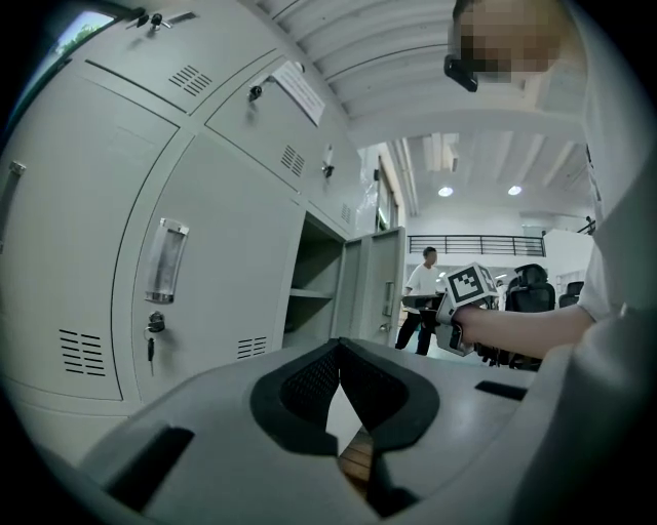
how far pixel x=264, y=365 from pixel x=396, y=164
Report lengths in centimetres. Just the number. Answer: 510.4
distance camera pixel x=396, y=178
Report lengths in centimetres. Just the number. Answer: 424.1
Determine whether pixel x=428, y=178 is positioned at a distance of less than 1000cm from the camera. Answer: Yep
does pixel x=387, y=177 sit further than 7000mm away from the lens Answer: Nope
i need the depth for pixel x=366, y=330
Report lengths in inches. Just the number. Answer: 19.2
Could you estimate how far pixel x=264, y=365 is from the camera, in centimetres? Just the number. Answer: 7.0
